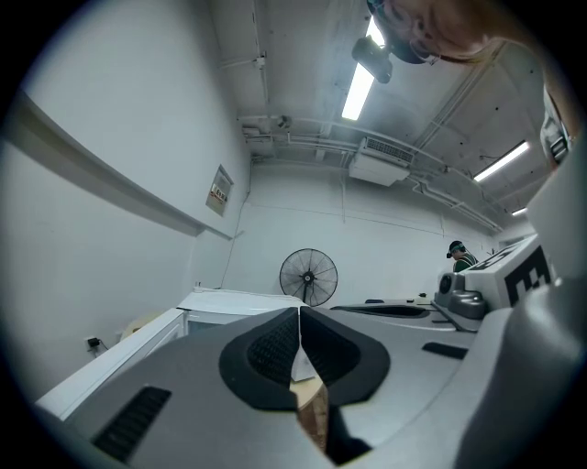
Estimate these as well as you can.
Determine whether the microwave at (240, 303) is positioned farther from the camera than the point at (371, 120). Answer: No
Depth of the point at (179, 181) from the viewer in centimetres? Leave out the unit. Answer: 88
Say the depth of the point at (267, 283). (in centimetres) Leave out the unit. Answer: 194
